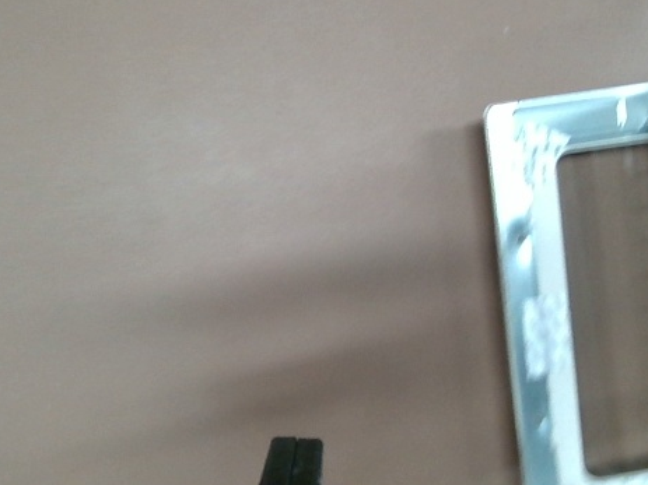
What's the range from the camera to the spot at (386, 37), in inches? The depth at the spot at (386, 37) is 14.3 in.
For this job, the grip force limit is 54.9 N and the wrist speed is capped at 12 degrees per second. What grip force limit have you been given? The grip force limit is 54.9 N.
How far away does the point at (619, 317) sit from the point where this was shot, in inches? Measured from the camera, the point at (619, 317) is 15.1 in away.
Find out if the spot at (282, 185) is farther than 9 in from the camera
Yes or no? yes
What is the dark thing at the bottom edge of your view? It looks like the black tip of your own gripper.
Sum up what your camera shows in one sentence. A shiny, silvery frame with a rectangular opening sits at the right of a plain brown surface, and a dark gripper tip pokes in at the bottom.
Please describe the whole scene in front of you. Most of the view is a smooth, brownish surface with soft shadows across it. Something pale and metallic-looking with a rounded rectangular opening is partly in view on the right, with whitish patches on its border. A small black piece, probably part of the gripper, shows at the bottom.
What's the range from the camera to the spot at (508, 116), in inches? The estimated depth of the spot at (508, 116) from the camera is 13.1 in.
